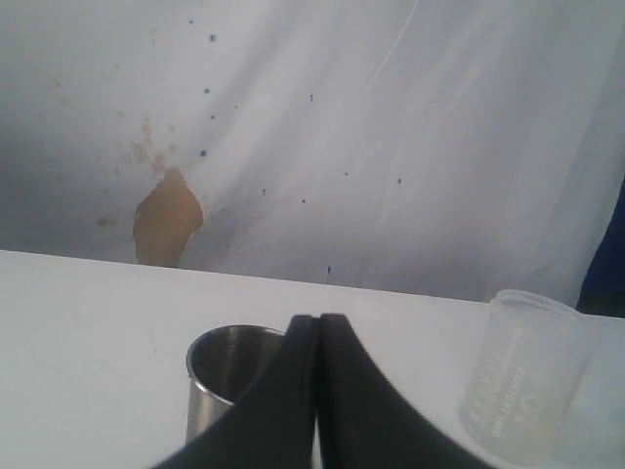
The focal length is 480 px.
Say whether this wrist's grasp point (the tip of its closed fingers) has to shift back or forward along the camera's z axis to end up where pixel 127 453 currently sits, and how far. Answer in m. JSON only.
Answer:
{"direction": "forward", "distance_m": 0.248}

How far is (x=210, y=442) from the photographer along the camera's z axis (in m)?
0.065

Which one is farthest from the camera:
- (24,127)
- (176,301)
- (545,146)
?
(545,146)

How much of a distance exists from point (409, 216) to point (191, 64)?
44.1 cm

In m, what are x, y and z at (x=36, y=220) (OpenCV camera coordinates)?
(-0.430, 0.011, 0.759)

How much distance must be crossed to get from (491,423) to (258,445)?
0.470 meters

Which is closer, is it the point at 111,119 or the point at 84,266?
the point at 84,266

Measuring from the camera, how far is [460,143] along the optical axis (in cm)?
82.4

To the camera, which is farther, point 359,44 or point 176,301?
point 359,44

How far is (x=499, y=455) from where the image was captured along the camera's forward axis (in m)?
0.467

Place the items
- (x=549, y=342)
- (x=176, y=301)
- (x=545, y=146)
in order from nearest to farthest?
(x=549, y=342)
(x=176, y=301)
(x=545, y=146)

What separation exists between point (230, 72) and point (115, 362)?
456mm

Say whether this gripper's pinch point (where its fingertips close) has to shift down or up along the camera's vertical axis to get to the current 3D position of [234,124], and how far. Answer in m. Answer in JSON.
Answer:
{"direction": "up", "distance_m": 0.173}

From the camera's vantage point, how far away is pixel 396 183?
2.730 feet

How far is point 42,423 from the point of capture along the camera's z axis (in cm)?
37.4

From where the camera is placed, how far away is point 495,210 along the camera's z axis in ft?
2.866

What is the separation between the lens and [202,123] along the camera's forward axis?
2.488ft

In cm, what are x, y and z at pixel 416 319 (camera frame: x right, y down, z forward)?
(15.9, 16.2, 73.2)

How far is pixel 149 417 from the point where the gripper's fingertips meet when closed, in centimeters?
35.0

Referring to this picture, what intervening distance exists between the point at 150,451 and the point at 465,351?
1.469ft

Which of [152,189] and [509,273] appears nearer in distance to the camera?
[152,189]

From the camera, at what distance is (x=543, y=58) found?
0.795 meters

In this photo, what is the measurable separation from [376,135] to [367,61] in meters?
0.119

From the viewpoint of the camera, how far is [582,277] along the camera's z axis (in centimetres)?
95.3

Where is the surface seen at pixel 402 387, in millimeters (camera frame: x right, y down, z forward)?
(103, 197, 549)

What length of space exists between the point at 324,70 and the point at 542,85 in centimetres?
36.8

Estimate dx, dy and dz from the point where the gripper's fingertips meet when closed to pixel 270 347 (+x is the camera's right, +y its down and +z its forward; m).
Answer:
(-0.032, 0.064, 0.227)
